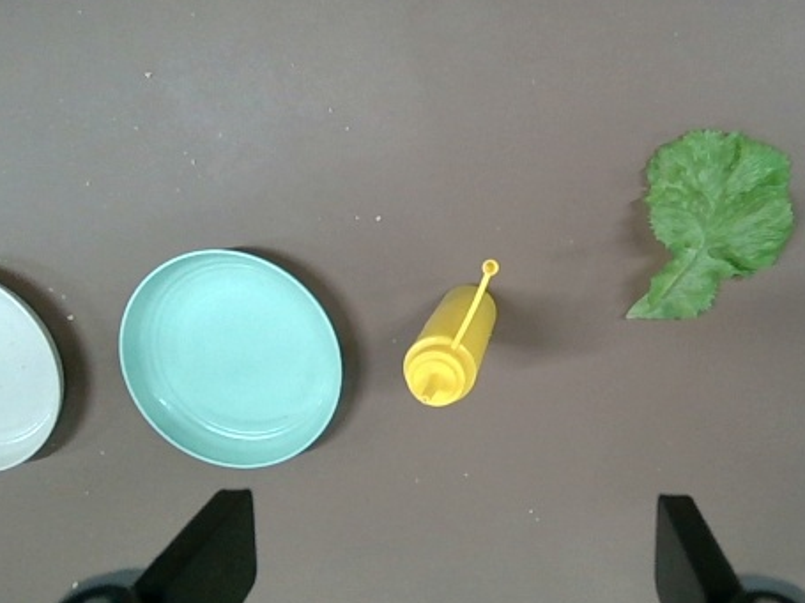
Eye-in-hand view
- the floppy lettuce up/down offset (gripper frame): up 5.4 cm
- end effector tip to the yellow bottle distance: 27.0 cm
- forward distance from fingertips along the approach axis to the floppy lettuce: 38.1 cm
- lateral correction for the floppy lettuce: right
